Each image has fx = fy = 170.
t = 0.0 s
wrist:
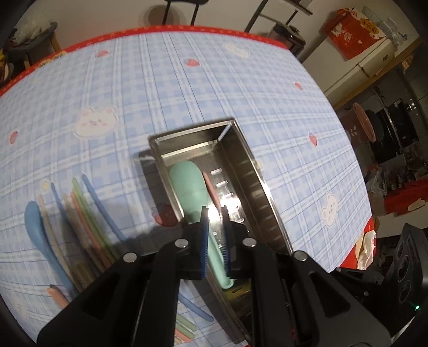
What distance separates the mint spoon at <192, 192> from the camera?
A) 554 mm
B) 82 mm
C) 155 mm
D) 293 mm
C)

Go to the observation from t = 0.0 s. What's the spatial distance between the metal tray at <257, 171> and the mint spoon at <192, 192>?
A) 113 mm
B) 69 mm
B)

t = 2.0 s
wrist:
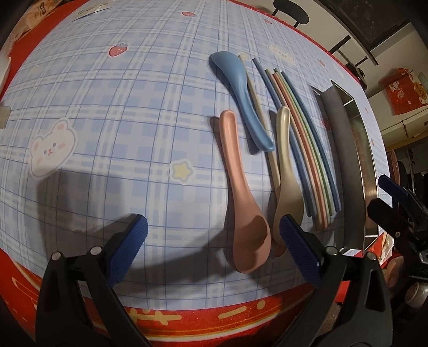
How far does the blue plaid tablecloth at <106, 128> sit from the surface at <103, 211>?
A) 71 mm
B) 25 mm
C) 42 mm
A)

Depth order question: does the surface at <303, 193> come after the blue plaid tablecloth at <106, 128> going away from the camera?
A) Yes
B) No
A)

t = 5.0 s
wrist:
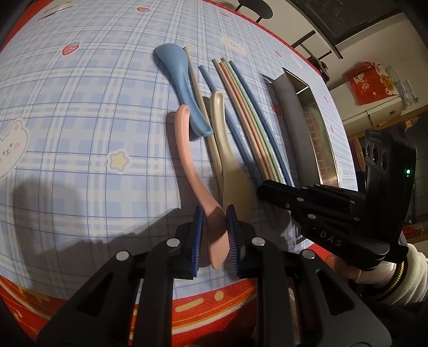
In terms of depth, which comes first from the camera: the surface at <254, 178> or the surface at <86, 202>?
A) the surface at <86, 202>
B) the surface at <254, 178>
A)

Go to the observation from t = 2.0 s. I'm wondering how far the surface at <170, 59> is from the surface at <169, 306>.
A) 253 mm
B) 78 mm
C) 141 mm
A)

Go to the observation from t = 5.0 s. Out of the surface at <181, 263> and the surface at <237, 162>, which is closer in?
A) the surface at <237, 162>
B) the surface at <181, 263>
B)

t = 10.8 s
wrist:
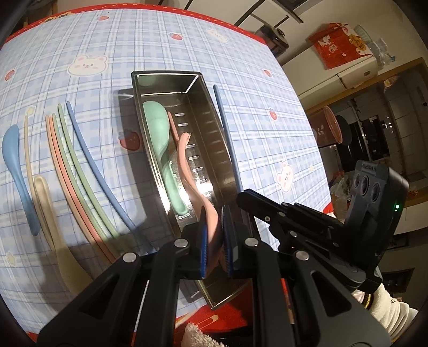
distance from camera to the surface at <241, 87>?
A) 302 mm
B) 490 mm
A)

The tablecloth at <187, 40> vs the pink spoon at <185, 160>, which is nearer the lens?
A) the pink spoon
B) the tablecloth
A)

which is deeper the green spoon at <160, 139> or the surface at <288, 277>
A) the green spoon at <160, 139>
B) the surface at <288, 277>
A)

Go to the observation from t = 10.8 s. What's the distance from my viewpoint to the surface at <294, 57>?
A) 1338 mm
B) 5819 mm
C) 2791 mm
A)

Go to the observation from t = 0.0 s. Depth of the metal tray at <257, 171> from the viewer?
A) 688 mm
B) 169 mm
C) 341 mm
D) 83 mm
B)

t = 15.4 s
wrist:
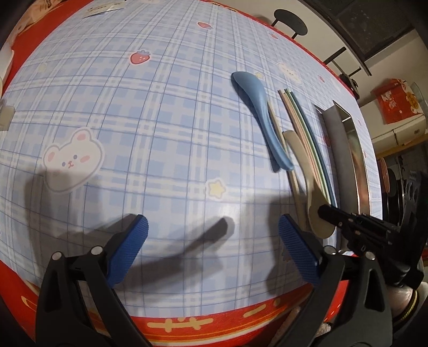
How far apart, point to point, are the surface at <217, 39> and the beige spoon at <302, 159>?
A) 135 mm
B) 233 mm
B)

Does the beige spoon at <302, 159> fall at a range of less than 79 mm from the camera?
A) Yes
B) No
B)

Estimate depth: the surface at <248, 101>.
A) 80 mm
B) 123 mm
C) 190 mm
C)

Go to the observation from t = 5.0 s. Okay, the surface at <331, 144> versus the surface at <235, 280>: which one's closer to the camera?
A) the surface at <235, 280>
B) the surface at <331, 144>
A)

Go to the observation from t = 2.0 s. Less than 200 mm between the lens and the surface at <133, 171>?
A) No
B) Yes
B)

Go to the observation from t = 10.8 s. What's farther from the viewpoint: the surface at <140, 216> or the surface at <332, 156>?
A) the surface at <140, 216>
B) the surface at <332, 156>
B)

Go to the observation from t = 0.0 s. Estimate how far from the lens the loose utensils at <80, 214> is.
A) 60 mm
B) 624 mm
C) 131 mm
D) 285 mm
C)

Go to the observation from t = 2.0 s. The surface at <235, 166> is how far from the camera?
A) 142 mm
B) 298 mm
A)

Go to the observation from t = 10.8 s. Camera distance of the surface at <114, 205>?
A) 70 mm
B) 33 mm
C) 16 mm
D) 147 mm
D)

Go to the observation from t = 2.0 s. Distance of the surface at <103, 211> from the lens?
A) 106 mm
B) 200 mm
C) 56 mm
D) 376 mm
A)

